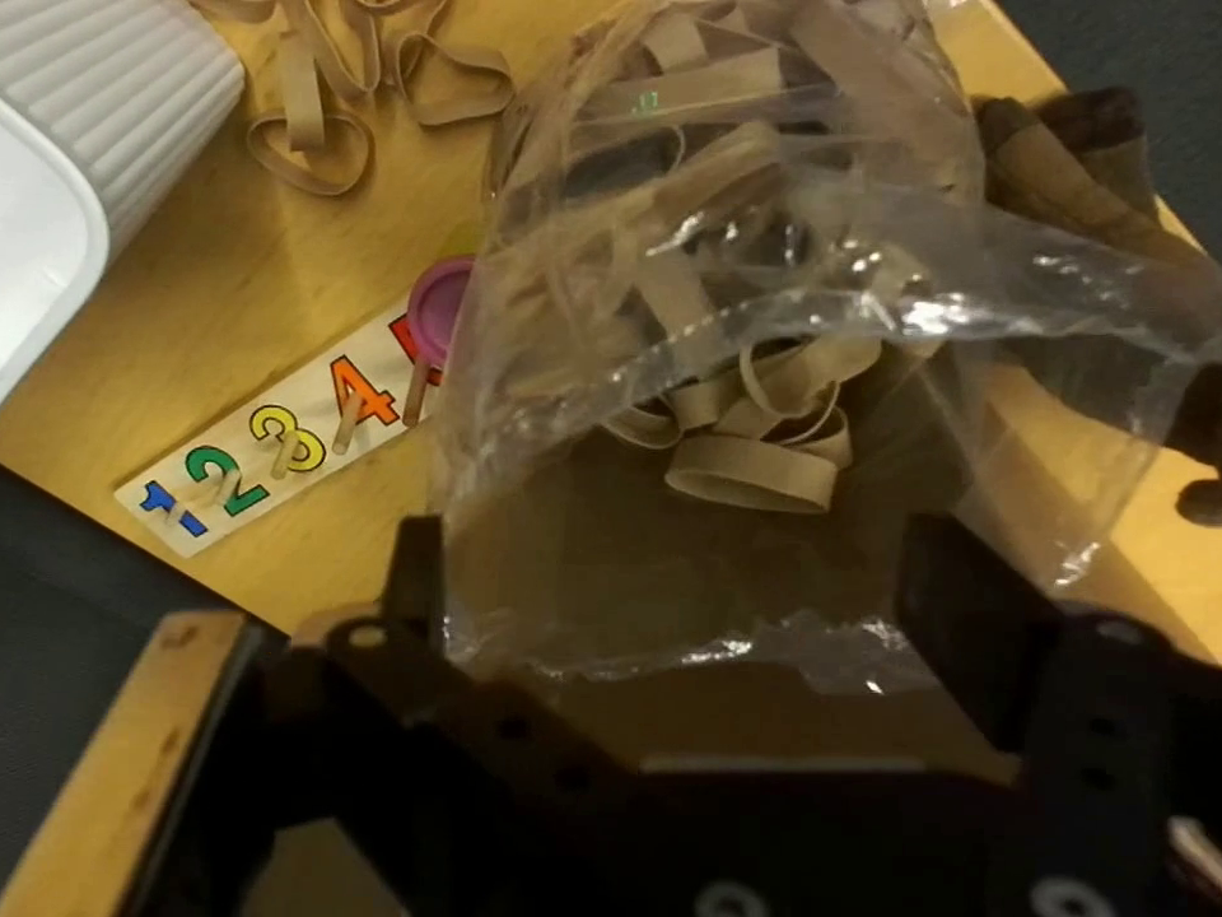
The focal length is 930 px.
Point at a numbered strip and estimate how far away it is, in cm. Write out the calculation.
Location: (206, 488)
Edge pixels: (258, 396), (315, 483)
Size in the image = √((315 - 258)² + (483 - 396)²) = 104 px
True size ≈ 5.2 cm
Depth = focal length × true size / size in the image = 930 × 5.2 / 104 = 46.5 cm
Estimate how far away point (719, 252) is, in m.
0.17
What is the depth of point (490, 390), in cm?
17.2
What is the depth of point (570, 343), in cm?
16.9
